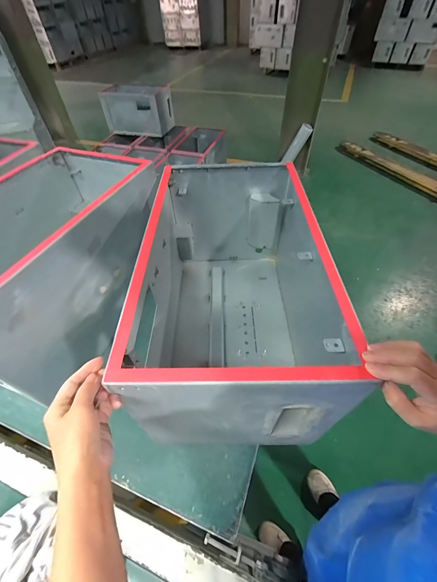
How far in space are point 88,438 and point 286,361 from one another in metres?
0.470

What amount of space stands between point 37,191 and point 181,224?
38.7cm

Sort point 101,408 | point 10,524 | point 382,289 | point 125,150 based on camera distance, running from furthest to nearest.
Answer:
point 125,150 > point 382,289 > point 10,524 > point 101,408

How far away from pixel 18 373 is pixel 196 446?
0.345 m

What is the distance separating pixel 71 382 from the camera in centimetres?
29.1

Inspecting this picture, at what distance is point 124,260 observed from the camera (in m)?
0.651

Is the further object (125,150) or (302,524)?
(125,150)

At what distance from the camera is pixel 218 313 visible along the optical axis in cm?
71.6

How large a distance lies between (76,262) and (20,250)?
299 millimetres

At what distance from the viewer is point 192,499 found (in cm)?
46.4

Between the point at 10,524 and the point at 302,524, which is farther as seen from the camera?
the point at 302,524

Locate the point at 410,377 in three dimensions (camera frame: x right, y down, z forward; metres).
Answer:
(0.192, 0.086, 0.264)

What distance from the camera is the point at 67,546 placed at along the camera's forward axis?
19.9cm

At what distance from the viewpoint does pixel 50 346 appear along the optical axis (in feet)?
1.637

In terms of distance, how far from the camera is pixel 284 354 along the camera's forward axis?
2.079 ft

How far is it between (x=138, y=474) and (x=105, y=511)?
31.6 centimetres

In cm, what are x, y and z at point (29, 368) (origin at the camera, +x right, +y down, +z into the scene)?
(-33.0, 13.6, 46.3)

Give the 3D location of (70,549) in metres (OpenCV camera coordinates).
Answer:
(-0.111, 0.193, 0.198)

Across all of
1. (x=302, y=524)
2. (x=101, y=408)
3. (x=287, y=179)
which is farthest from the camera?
(x=302, y=524)

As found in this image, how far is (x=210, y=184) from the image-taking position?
67.2 cm

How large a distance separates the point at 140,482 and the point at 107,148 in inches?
99.66

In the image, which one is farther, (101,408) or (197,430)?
(197,430)

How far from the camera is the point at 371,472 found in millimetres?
1156
